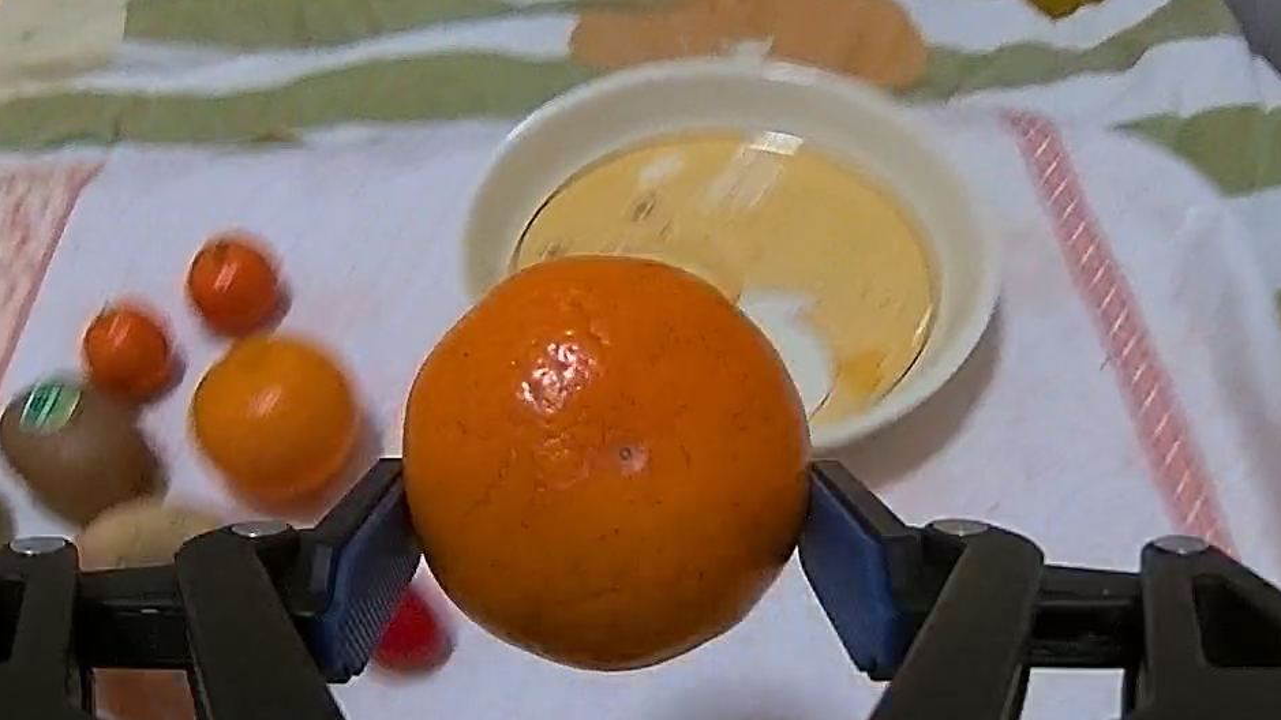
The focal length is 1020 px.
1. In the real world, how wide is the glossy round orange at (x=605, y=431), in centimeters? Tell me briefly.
roughly 5.3cm
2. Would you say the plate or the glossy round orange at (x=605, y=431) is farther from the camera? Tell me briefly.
the plate
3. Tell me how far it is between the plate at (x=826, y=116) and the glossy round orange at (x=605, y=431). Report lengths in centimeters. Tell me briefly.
approx 33.0cm
